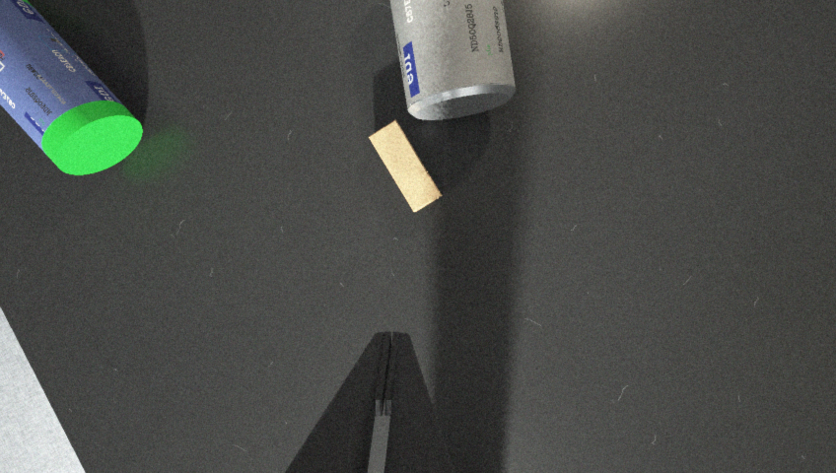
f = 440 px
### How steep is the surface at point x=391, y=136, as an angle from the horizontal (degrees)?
0

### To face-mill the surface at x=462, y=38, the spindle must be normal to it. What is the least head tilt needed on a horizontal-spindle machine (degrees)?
82

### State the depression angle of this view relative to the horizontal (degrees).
83

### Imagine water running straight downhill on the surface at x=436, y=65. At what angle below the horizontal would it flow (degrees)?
21

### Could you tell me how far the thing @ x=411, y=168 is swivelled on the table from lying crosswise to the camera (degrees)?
59

